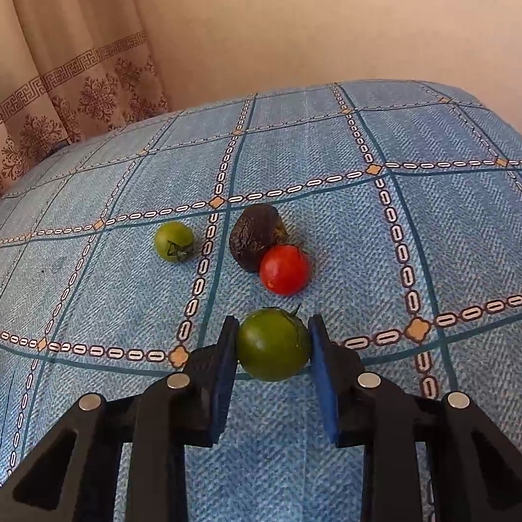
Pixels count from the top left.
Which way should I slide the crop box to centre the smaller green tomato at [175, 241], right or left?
Left
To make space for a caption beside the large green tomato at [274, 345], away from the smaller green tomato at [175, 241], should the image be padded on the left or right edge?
Right
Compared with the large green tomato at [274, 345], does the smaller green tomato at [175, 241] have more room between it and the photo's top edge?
No
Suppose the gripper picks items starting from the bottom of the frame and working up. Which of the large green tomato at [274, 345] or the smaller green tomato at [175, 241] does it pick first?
The large green tomato
